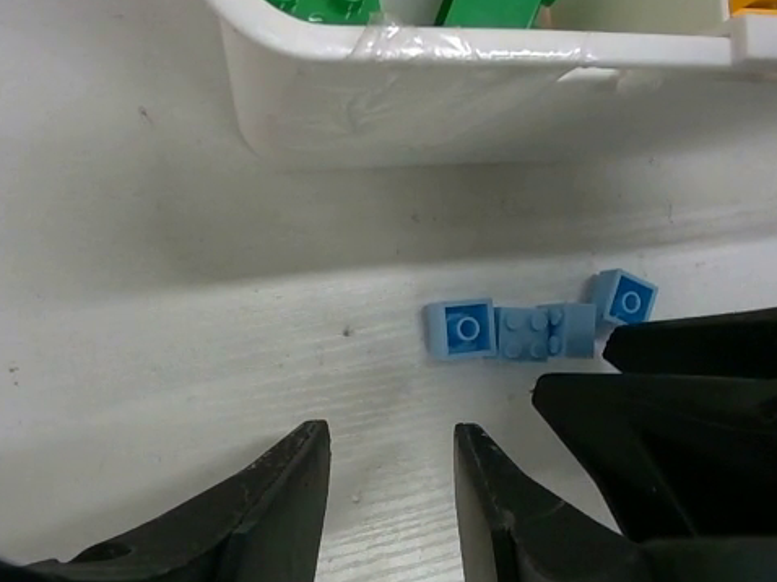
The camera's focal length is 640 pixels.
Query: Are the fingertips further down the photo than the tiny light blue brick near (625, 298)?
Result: yes
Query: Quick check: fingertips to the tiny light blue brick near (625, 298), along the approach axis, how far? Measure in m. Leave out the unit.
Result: 0.056
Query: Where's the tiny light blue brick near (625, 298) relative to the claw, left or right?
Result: right
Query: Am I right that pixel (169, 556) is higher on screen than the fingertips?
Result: no
